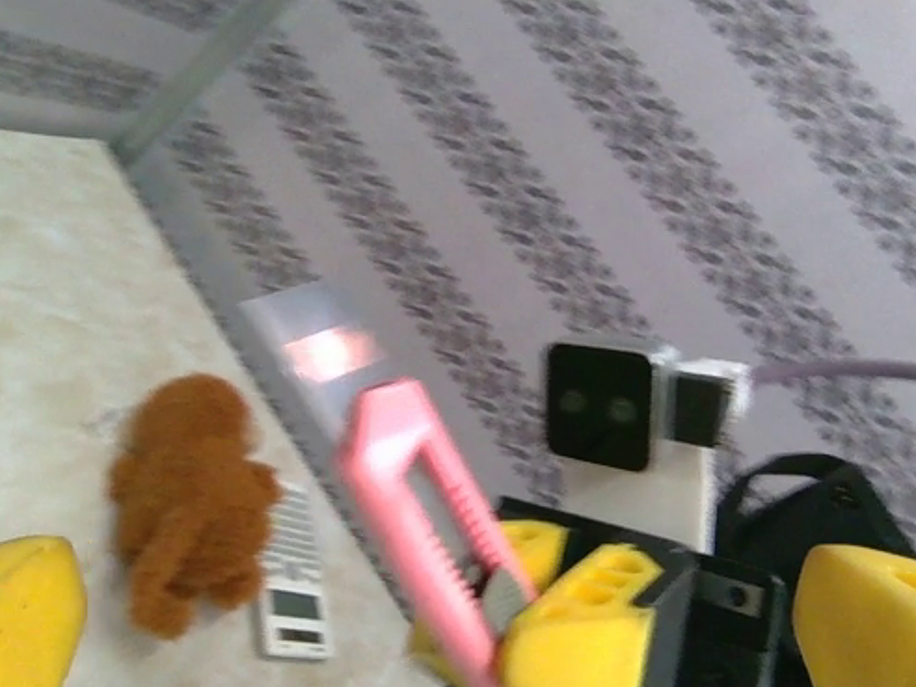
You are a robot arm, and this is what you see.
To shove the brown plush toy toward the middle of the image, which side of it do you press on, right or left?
left
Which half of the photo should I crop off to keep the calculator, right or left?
right
